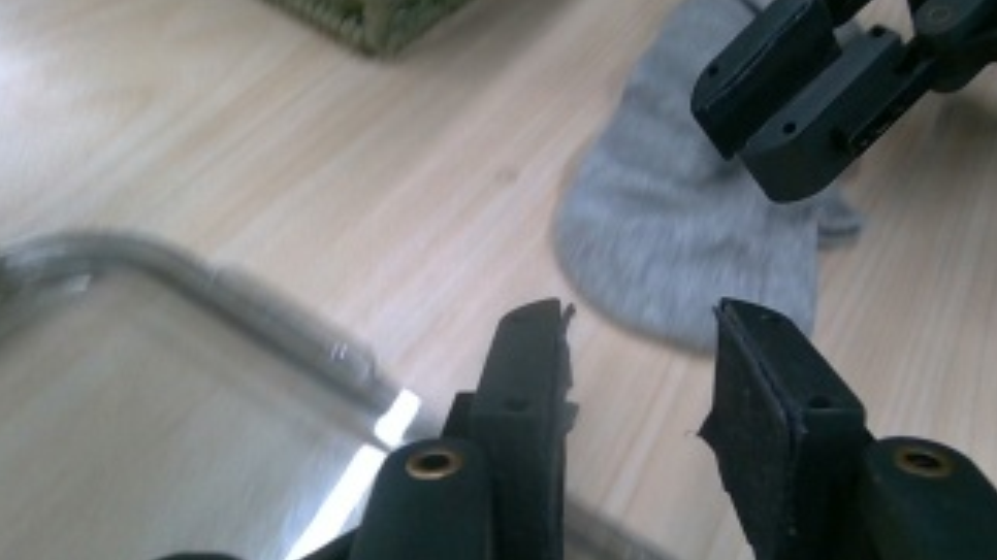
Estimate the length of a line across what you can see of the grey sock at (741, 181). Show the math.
Physical size ≈ 7.8 cm
Opposite edges: (614, 118), (852, 237)
Size in the image = √((852 - 614)² + (237 - 118)²) = 266 px
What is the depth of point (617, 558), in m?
0.133
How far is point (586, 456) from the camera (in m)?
0.145
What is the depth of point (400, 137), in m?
0.180
